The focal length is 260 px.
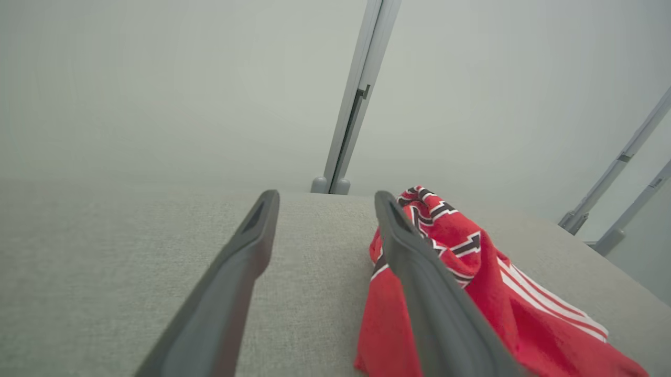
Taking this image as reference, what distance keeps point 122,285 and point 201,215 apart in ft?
0.367

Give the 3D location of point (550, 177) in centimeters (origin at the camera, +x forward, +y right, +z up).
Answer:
(93.9, 81.4, 1.4)

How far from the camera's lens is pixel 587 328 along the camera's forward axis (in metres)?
0.170

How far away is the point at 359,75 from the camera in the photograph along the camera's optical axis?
0.597m

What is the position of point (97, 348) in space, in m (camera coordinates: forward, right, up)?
(0.165, -0.161, -0.115)

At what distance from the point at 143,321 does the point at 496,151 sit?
36.62 inches

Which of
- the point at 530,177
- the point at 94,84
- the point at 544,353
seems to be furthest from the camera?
the point at 530,177

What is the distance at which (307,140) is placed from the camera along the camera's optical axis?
0.653 m

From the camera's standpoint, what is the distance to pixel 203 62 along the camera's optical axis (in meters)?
0.510

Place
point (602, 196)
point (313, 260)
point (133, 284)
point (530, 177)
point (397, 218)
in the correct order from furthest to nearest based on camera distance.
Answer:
point (602, 196) > point (530, 177) > point (313, 260) > point (133, 284) > point (397, 218)

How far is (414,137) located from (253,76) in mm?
447

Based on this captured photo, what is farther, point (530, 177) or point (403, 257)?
point (530, 177)

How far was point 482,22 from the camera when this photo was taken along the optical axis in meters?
0.586

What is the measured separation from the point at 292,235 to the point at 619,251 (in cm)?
150.8

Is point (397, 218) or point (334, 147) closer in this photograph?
point (397, 218)

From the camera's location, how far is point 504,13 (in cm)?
58.5

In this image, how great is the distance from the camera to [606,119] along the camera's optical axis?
84.5 centimetres

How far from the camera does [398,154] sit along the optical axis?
0.733 metres

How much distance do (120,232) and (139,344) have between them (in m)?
0.132

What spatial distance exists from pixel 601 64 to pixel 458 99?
0.484 metres

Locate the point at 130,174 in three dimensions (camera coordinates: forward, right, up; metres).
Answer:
(0.596, -0.483, 0.018)

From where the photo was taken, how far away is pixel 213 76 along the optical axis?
20.81 inches

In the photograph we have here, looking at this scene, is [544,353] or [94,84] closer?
[544,353]
